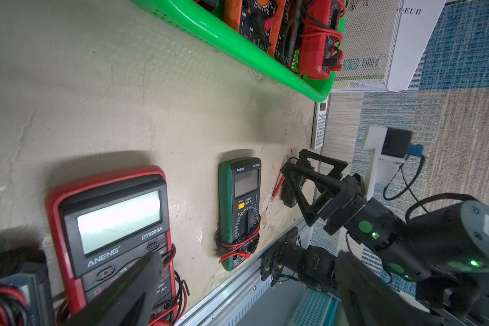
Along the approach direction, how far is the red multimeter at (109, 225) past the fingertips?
Around 5.0 centimeters.
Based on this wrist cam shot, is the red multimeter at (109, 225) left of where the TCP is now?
Yes.
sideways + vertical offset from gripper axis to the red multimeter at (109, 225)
Left by 11.6 centimeters, down by 2.8 centimeters.
